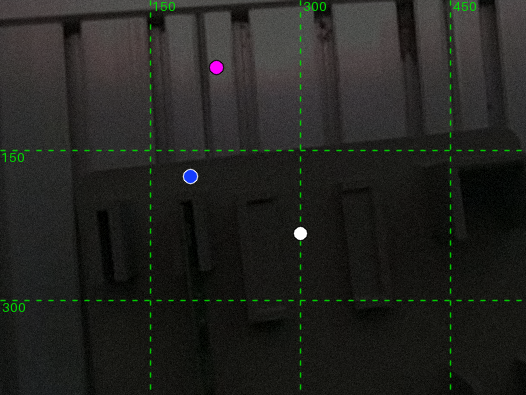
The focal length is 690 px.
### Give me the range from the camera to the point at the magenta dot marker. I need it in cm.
32.4 centimetres

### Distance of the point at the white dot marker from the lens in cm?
31.4 centimetres

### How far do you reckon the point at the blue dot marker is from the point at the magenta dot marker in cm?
5.3 centimetres

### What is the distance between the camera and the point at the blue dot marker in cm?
31.5 centimetres

